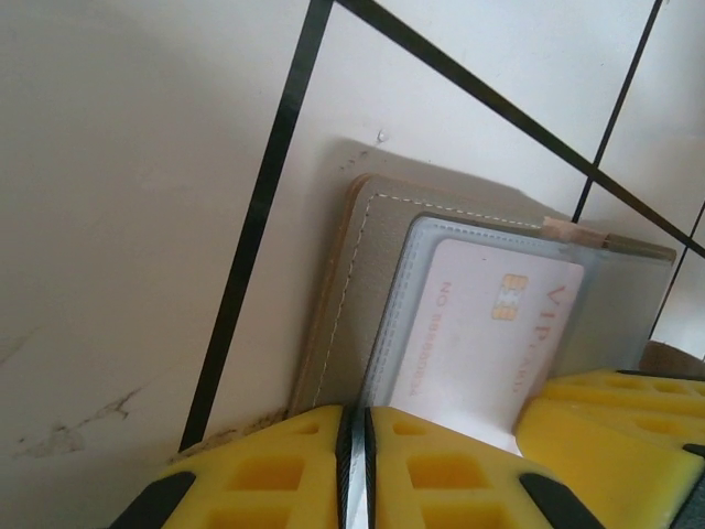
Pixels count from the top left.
(1) If you measured from the camera, would pixel column 492, row 172 or the card holder at pixel column 358, row 287 be closer?
Solution: The card holder at pixel column 358, row 287
(2) How far into the scene is pixel column 665, row 499, counting from the camera? Roughly is fine.
Solution: ~9 centimetres
(3) Need to know how much deeper pixel column 492, row 366 is than pixel column 376, row 54. Roughly is fine.
Solution: ~3 centimetres
(4) Let me know the depth of pixel column 176, row 76. Roughly is fine.
Solution: ~6 centimetres
(5) Give me the depth of pixel column 125, row 309. Roughly is fine.
Solution: ~7 centimetres
